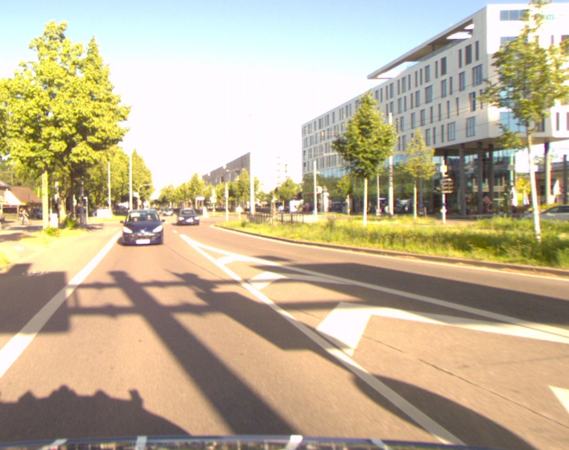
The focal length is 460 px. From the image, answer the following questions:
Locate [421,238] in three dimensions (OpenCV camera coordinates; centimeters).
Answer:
(402, 41, 1695)

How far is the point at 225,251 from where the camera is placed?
1652 centimetres

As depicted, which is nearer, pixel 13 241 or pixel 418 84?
pixel 13 241

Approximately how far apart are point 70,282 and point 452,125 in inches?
3081

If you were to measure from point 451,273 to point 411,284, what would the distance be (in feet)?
5.61

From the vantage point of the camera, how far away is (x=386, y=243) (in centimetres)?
1566

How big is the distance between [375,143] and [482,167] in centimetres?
5870

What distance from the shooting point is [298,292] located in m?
8.98

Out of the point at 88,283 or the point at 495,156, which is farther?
the point at 495,156

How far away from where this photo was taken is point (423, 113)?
8696 centimetres

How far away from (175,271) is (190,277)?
114cm

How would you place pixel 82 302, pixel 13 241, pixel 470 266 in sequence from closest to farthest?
1. pixel 82 302
2. pixel 470 266
3. pixel 13 241

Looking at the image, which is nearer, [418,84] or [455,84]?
[455,84]

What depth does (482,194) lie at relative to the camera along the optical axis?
77.7m

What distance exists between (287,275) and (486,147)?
82474mm

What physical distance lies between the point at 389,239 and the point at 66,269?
10690 mm

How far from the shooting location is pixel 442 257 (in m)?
13.1

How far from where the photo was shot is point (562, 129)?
75.5 metres

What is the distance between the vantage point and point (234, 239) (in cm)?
2219

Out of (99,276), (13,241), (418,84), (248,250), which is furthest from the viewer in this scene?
(418,84)

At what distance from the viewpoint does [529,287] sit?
9.92 m

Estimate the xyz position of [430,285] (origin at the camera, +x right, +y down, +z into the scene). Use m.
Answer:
(2.51, 1.13, 10.03)

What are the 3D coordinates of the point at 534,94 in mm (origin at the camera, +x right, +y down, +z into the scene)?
(6370, -3634, 15160)
